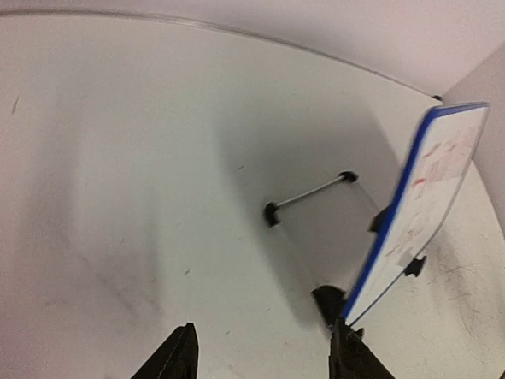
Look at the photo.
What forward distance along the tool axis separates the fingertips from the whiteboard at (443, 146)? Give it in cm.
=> 10.5
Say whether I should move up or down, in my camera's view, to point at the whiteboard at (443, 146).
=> up
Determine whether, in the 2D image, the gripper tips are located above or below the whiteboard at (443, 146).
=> below
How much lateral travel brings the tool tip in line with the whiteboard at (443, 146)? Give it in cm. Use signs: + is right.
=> +11.9
